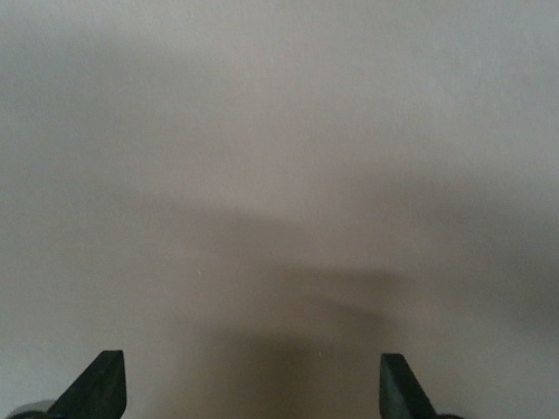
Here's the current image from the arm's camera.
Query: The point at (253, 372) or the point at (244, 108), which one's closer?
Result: point at (244, 108)
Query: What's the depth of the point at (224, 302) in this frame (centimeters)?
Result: 28.2
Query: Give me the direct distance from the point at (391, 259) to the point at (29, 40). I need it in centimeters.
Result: 24.4
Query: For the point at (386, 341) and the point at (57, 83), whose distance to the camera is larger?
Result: point at (386, 341)
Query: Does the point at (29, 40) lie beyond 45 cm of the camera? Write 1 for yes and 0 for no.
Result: 0
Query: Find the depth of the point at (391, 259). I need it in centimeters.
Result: 26.6
